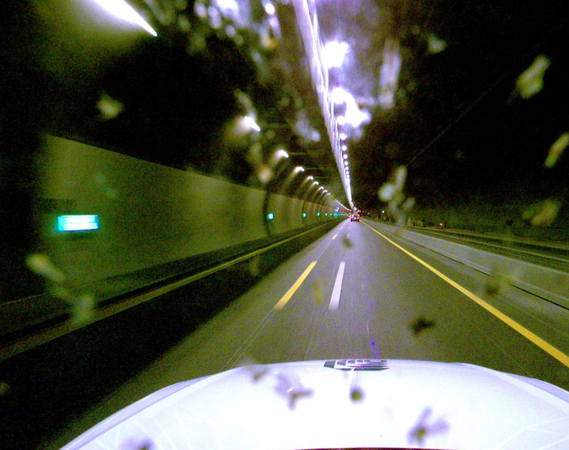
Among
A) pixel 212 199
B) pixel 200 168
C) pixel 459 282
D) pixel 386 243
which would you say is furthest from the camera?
pixel 386 243

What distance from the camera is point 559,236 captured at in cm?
1793

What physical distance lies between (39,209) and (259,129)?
1104 centimetres

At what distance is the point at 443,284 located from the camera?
7.86 m

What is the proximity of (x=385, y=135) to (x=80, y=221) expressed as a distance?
26.6m

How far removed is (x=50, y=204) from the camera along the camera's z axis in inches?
338

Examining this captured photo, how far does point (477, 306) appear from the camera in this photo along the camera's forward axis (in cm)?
586

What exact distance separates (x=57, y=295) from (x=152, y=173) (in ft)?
16.6

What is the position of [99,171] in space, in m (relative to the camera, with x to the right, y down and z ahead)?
(-4.20, -1.25, 9.91)

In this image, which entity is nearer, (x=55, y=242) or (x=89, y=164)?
(x=55, y=242)

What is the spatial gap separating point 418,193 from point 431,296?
1996 inches

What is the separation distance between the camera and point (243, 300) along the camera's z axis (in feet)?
23.8

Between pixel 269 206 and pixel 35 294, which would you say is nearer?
pixel 35 294

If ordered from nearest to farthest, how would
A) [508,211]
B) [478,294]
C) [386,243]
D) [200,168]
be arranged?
[478,294] → [200,168] → [386,243] → [508,211]

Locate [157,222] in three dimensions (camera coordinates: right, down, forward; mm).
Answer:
(-3776, -106, 12790)

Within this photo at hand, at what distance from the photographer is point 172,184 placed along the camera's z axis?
1352 cm

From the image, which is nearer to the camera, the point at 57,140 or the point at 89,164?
the point at 57,140

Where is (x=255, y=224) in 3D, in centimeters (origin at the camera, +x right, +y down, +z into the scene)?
(-159, -8, 2441)

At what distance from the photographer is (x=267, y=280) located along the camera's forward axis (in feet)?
30.7

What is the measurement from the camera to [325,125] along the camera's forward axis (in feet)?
49.0

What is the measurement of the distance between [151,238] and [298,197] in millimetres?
29506

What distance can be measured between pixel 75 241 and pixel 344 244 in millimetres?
12316

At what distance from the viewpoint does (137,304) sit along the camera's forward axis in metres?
7.47
